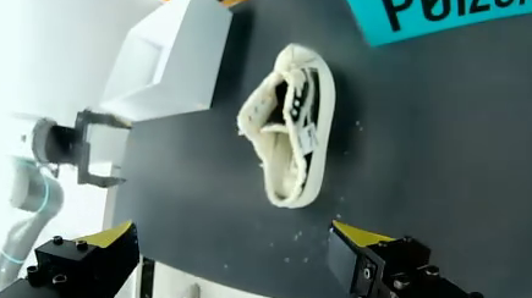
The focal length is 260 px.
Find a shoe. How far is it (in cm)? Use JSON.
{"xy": [286, 115], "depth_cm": 32.3}
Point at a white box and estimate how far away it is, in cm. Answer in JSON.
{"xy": [166, 66], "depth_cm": 50.1}
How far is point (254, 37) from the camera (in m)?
0.561
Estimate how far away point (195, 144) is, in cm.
58.2
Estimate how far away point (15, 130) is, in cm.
111.6
